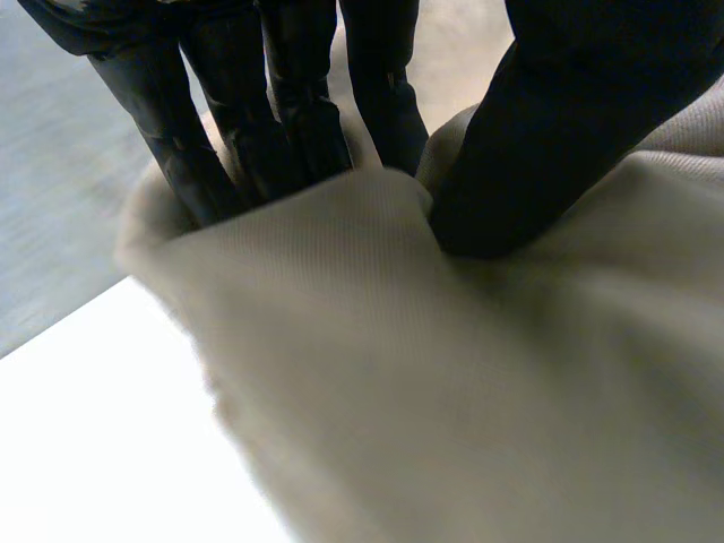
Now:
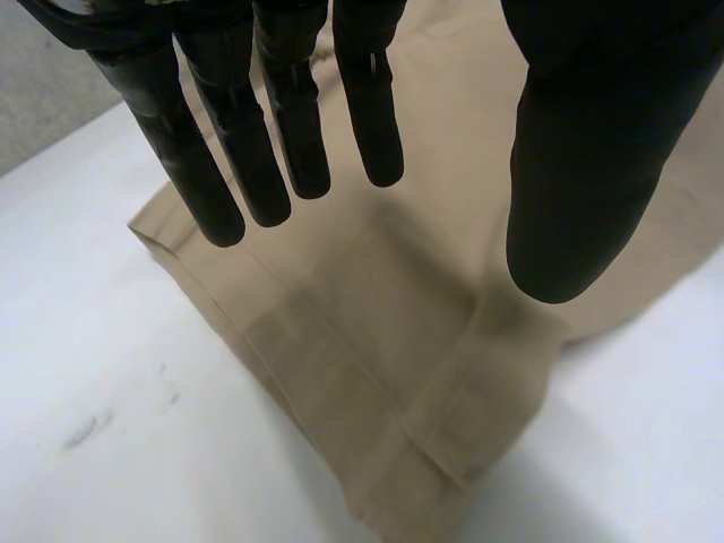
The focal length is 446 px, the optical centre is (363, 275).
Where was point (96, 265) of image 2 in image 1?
out of view
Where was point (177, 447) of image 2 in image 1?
out of view
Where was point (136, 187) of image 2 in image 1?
out of view
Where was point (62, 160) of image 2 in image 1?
out of view
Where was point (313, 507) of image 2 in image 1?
out of view
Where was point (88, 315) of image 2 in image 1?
out of view
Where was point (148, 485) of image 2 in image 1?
out of view
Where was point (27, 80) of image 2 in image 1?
out of view
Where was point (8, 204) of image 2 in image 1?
out of view
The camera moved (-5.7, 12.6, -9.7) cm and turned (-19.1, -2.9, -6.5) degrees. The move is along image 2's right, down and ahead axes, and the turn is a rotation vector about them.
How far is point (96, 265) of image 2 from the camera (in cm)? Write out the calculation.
Match in image 1: out of view, so can't triangulate
Depth ≈ 32.9 cm
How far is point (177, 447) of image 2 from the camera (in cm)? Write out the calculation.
Match in image 1: out of view, so can't triangulate
Depth ≈ 19.8 cm
